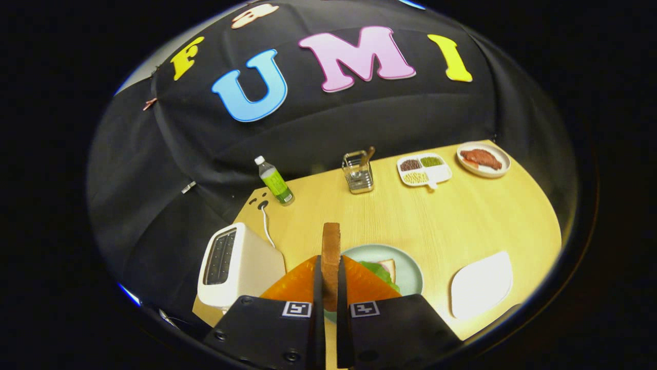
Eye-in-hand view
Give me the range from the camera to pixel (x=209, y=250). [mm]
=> It's 258 mm away.
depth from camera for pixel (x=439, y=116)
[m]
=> That's 0.476 m.
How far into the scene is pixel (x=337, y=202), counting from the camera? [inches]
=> The camera is 20.1 in from pixel (x=337, y=202).
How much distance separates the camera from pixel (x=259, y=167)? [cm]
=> 52.2 cm, roughly.
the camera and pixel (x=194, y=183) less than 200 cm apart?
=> yes
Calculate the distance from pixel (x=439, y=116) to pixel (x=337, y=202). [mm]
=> That's roughly 523 mm.
